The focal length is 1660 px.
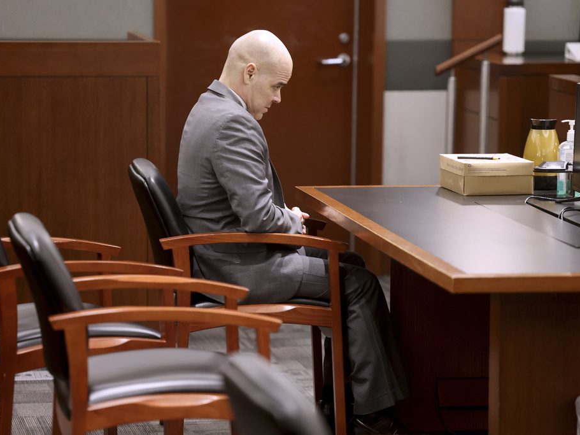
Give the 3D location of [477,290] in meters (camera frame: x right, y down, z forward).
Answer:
(0.37, 0.14, 3.31)

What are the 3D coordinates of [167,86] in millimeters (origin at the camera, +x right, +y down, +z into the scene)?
(-678, -720, 9168)

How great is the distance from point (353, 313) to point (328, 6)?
194 inches

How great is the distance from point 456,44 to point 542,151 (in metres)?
3.86

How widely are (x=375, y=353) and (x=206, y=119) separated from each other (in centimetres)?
84

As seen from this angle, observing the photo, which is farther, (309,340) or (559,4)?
(559,4)

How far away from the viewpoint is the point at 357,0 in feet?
31.4

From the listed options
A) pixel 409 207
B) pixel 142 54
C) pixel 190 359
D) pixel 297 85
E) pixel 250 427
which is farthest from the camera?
pixel 297 85

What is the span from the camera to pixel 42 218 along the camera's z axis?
6.88 meters

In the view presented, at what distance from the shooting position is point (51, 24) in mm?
8447

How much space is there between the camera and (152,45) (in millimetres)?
6876

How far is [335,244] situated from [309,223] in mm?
1143

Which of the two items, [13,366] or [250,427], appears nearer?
[250,427]

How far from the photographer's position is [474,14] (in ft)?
30.8

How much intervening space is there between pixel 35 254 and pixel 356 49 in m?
6.67

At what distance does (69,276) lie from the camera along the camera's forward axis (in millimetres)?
3219

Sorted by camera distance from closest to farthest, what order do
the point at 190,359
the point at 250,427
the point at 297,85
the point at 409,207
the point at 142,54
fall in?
1. the point at 250,427
2. the point at 190,359
3. the point at 409,207
4. the point at 142,54
5. the point at 297,85

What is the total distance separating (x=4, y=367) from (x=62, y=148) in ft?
9.97

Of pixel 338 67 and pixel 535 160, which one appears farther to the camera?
pixel 338 67

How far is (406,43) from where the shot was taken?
30.9 feet

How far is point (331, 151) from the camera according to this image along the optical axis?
9.82 m

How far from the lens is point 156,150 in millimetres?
7001

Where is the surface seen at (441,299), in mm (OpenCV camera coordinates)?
(464, 251, 5088)
